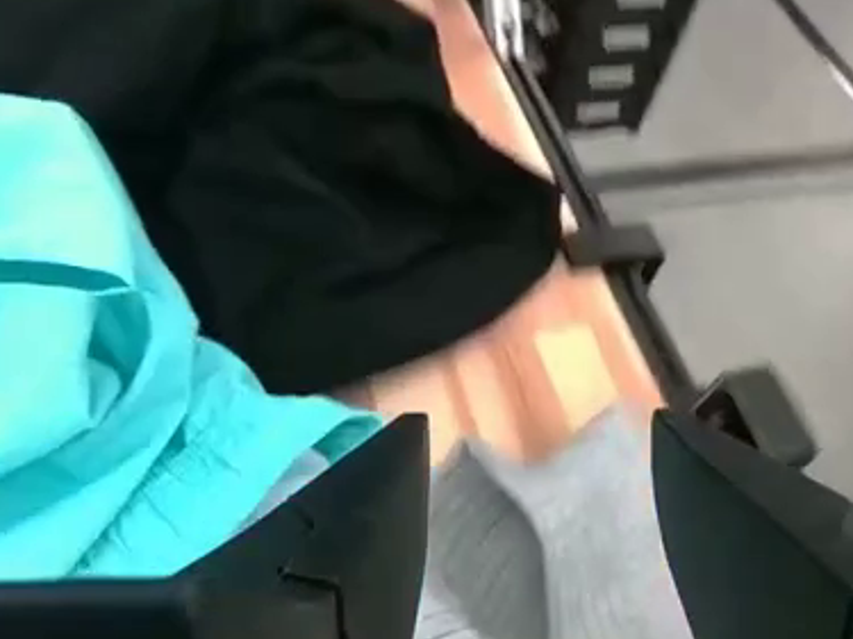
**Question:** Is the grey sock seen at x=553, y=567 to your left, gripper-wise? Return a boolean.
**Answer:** false

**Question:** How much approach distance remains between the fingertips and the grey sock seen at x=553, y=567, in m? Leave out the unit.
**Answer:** 0.133

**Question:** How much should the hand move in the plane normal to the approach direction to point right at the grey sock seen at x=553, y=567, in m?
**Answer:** right: 0.016 / down: 0.127

